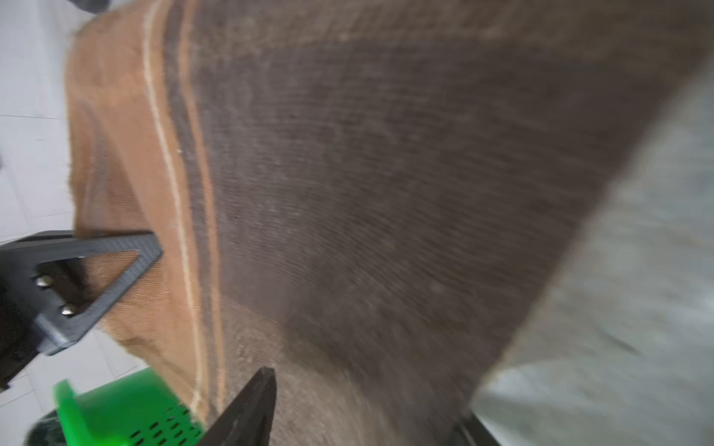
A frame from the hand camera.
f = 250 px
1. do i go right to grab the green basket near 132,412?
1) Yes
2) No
2)
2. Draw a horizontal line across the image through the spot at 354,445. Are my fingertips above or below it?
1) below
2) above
2)
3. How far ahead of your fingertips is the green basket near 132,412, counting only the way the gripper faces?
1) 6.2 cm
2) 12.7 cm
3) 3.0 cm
1)
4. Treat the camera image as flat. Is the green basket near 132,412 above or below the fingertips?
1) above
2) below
2)
